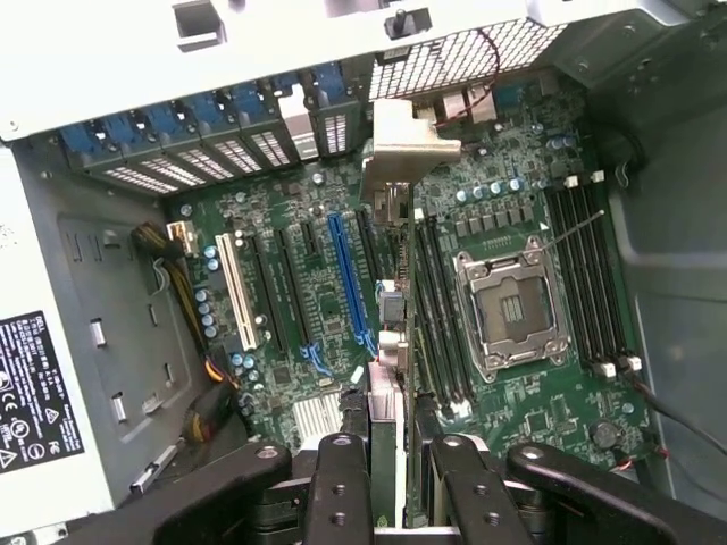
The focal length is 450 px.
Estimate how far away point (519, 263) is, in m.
0.338
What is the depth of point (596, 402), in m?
0.348
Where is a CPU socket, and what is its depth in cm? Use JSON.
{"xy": [514, 311], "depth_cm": 33.9}
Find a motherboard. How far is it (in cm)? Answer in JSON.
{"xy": [289, 260], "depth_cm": 32.7}
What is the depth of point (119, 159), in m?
0.224
